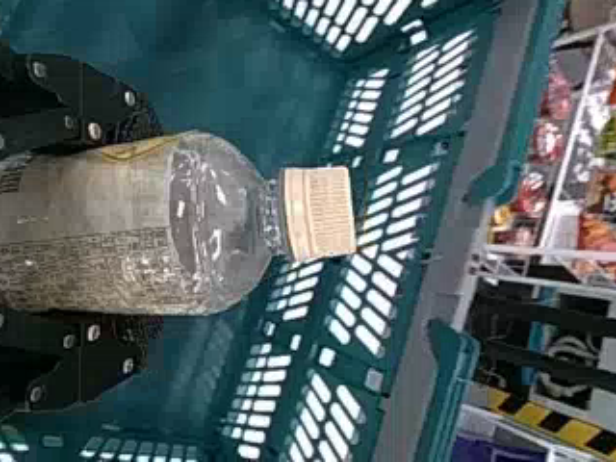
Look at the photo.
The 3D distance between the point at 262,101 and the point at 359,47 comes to 11.8 centimetres.
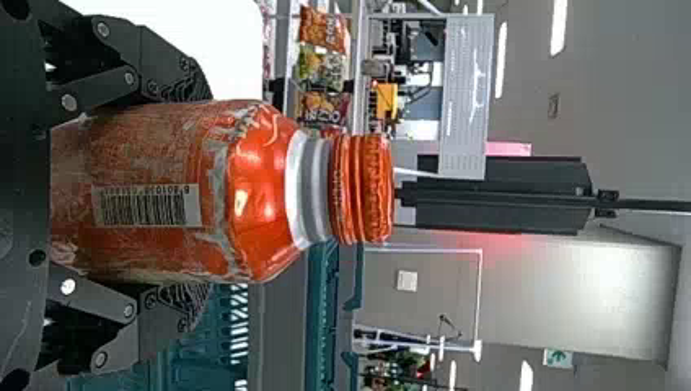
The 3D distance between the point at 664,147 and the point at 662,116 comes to 21.9 centimetres.
